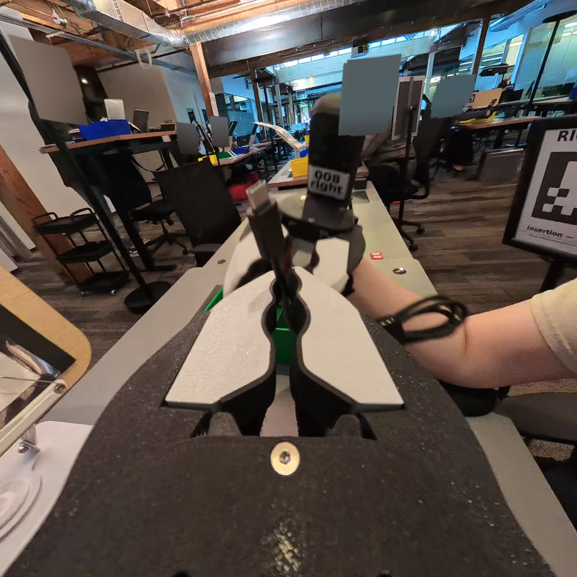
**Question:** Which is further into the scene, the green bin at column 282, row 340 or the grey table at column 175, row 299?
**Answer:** The grey table

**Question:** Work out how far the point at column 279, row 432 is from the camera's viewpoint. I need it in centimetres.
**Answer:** 36.2 cm

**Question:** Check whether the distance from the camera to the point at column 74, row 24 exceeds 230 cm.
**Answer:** Yes

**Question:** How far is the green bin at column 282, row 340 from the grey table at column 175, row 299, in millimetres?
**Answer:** 453 mm

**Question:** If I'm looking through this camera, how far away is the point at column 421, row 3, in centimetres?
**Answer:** 425.0 cm

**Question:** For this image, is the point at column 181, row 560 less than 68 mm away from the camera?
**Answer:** Yes

